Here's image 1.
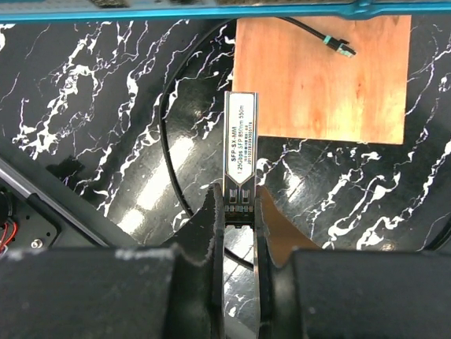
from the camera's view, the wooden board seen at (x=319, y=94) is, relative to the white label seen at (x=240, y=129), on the right.
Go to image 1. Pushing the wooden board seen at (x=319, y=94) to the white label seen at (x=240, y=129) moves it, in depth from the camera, closer
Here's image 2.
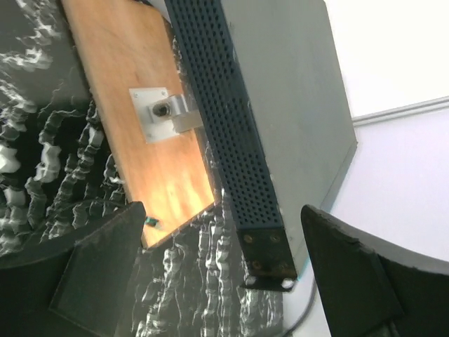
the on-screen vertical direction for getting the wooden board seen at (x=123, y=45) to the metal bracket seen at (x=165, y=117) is down
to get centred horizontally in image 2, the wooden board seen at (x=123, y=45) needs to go right.
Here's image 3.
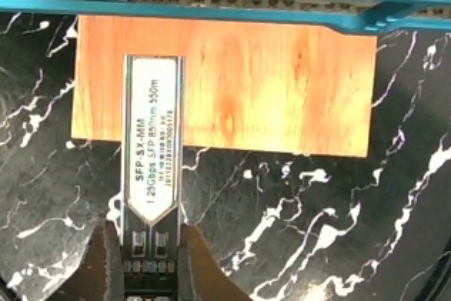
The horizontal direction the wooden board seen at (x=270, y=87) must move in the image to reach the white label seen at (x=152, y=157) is left.
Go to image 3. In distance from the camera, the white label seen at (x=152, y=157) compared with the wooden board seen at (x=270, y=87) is closer.
